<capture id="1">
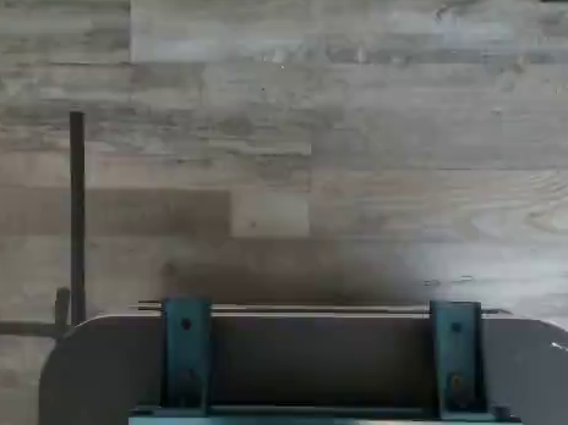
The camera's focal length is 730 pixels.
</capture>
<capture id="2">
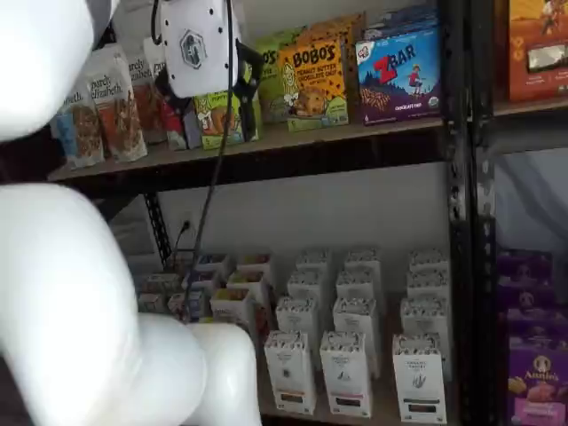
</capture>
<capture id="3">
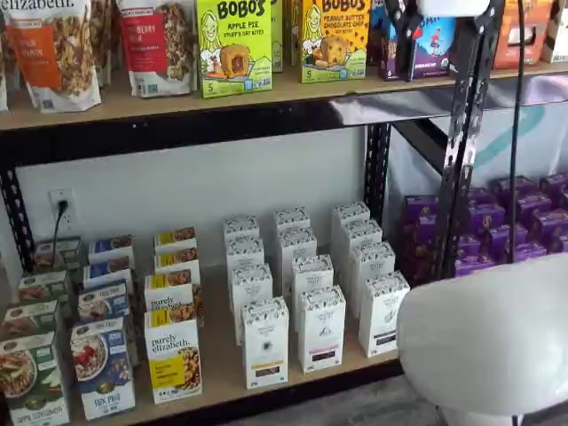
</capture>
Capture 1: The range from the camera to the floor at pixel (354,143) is 99.0 centimeters.
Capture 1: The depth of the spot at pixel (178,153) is 99.2 centimeters.
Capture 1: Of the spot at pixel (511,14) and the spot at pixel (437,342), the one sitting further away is the spot at pixel (511,14).
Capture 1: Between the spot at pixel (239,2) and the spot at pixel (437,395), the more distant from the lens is the spot at pixel (239,2).
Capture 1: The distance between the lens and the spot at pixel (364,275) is 98.9 centimeters.
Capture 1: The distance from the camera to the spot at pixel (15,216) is 99.3 centimeters.
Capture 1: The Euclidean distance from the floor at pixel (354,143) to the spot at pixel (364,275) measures 17.7 centimeters.
